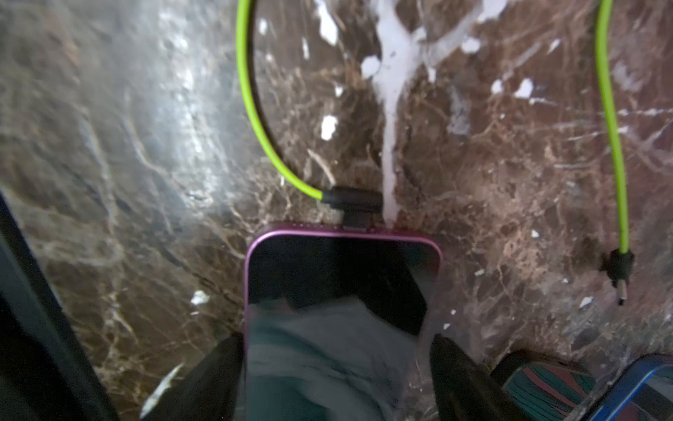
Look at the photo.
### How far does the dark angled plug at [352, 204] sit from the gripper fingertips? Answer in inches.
about 2.2 inches

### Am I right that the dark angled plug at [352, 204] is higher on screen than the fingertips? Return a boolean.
true

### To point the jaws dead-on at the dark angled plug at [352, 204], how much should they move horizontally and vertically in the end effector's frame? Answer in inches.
right 0.2 inches, then up 2.2 inches

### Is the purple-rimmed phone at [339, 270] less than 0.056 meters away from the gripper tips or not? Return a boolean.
true

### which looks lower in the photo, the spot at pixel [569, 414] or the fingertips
the spot at pixel [569, 414]

